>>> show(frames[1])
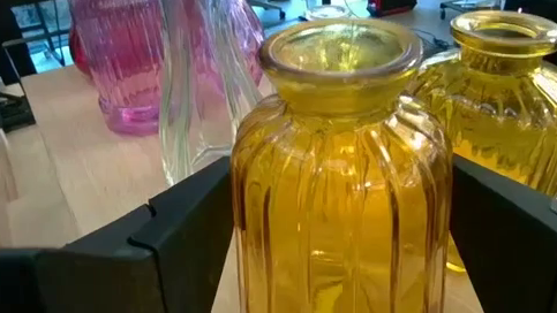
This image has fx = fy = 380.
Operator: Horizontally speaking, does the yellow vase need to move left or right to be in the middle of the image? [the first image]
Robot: left
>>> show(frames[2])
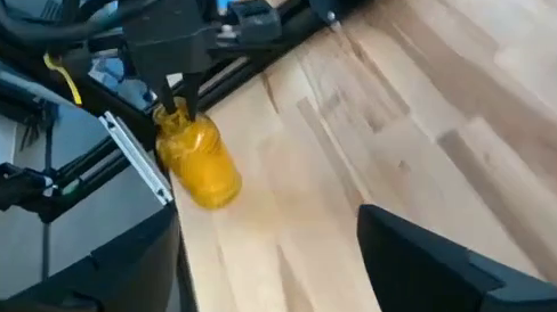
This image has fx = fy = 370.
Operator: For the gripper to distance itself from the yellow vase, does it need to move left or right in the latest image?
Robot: right
